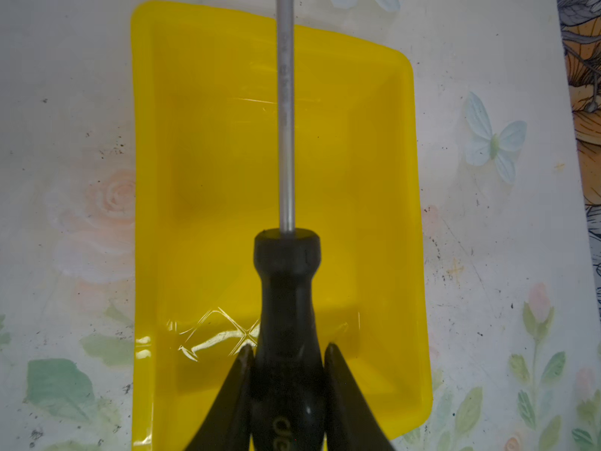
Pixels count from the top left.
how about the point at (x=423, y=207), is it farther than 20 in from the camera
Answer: No.
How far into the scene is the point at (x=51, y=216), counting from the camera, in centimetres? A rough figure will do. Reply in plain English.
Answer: In camera coordinates, the point at (x=51, y=216) has a depth of 17 cm.
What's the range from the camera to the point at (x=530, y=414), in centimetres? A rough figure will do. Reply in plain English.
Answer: The camera is separated from the point at (x=530, y=414) by 31 cm.
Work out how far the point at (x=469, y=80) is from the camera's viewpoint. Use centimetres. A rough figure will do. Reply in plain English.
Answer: From the lens, the point at (x=469, y=80) is about 32 cm away.
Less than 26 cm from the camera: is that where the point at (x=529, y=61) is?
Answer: No.
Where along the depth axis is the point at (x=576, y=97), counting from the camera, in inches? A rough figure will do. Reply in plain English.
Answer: The camera is separated from the point at (x=576, y=97) by 17 in.
